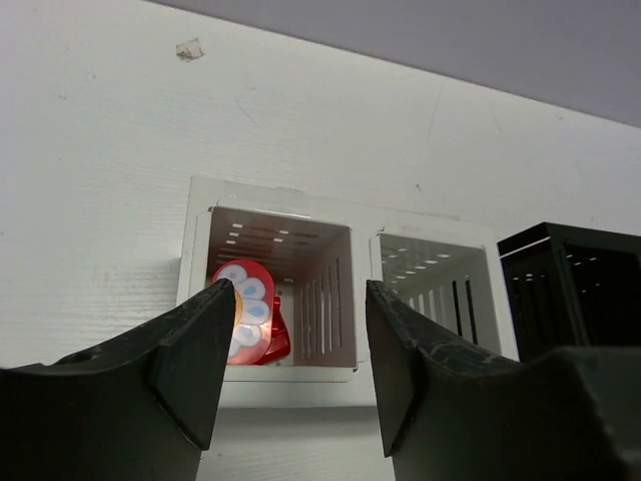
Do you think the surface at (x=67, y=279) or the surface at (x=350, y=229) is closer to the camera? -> The surface at (x=350, y=229).
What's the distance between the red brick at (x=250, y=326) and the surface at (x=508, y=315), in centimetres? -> ~15.1 cm.
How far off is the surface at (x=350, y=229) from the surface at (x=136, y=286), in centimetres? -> ~17.2 cm.
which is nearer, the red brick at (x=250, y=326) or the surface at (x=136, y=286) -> The red brick at (x=250, y=326).
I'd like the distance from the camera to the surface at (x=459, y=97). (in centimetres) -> ~49.2 cm.
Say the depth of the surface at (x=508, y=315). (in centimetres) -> ~23.1 cm.
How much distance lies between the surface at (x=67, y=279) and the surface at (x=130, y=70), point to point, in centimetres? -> ~19.4 cm.
